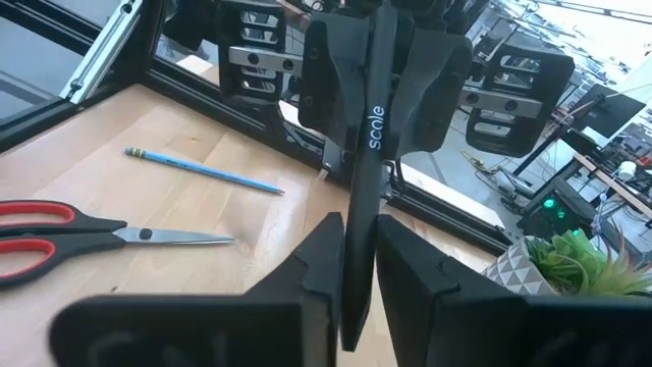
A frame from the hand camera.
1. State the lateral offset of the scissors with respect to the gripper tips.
left: 197 millimetres
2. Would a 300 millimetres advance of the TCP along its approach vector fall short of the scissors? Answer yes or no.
no
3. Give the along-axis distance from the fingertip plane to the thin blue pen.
244 millimetres
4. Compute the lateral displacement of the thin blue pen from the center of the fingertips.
left: 217 millimetres
